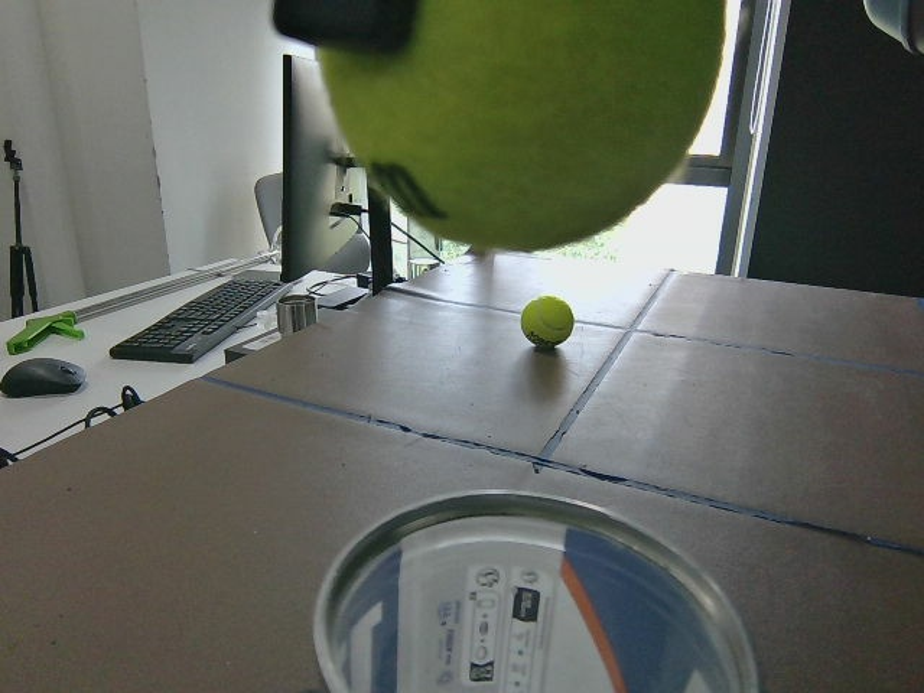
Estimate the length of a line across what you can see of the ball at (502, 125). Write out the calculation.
Actual size ≈ 6.8 cm
Edge pixels: (338, 125), (700, 125)
Size in pixels = 700 − 338 = 362 px
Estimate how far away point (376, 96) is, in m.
0.118
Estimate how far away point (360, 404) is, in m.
0.696
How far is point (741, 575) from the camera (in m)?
0.452
